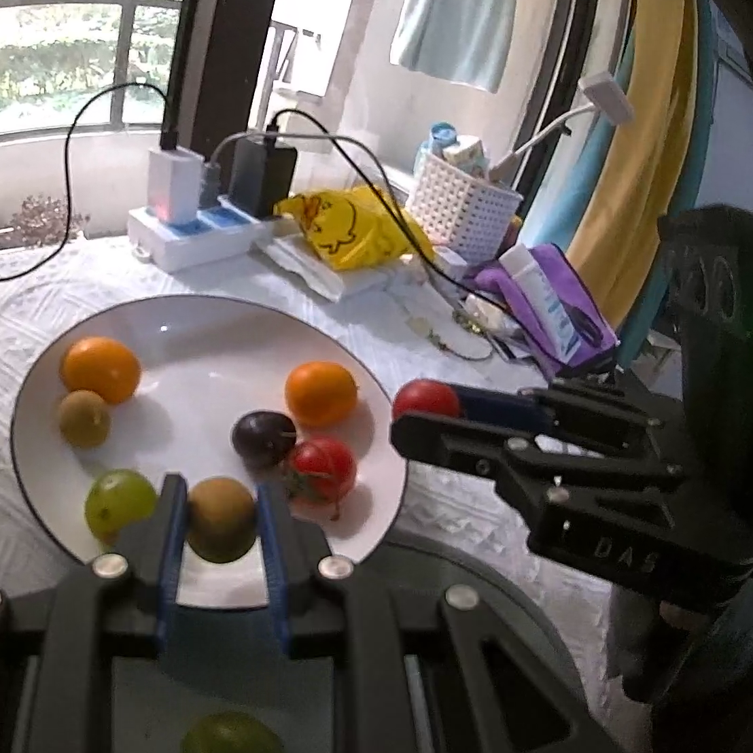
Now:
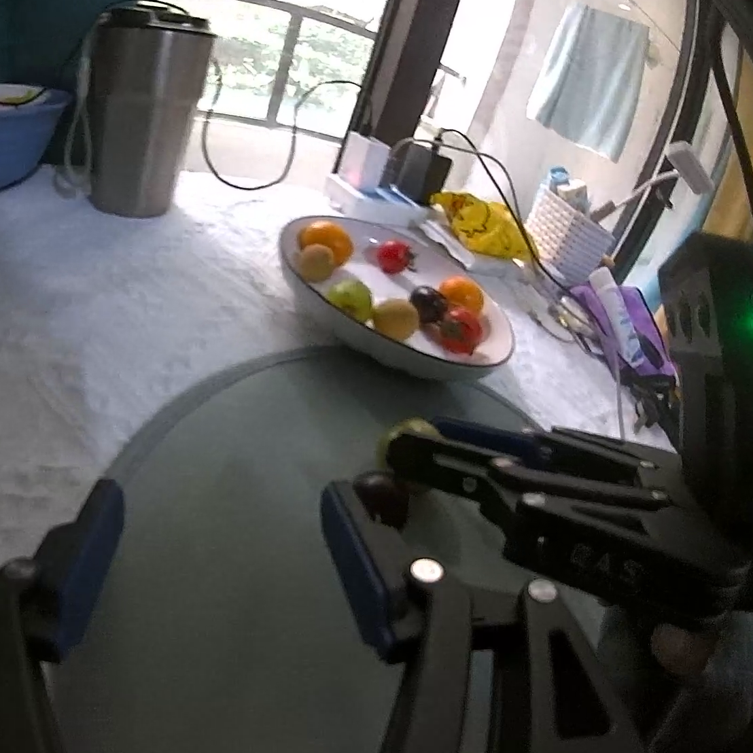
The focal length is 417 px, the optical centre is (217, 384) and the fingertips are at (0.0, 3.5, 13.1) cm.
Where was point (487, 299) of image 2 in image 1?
[363, 368]
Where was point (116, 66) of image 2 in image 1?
out of view
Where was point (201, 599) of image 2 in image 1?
out of view
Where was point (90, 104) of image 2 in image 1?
out of view
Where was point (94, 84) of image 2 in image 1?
out of view
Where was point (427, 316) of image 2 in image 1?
[262, 463]
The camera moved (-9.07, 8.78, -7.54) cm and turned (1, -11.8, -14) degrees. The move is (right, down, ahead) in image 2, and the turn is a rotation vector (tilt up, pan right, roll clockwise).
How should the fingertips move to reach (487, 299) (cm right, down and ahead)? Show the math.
Same point in image 1: (363, 368)
Lens distortion: too large to triangulate
Estimated depth ≈ 26.6 cm
Right of the camera ≈ 20.7 cm
Down from the camera ≈ -6.5 cm
From the fingertips = (right, down, depth) - fingertips = (20.7, -6.5, 26.6) - (0.0, 3.5, 13.1) = (20.7, -10.0, 13.5) cm
Is that point where the fingertips would close? no
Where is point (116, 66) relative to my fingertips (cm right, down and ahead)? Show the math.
Same point in image 1: out of view, so can't triangulate
Estimated depth ≈ 20.8 cm
Right of the camera ≈ -6.6 cm
Down from the camera ≈ -20.9 cm
From the fingertips = (right, down, depth) - fingertips = (-6.6, -20.9, 20.8) - (0.0, 3.5, 13.1) = (-6.6, -24.4, 7.7) cm
Is that point where the fingertips would close? no
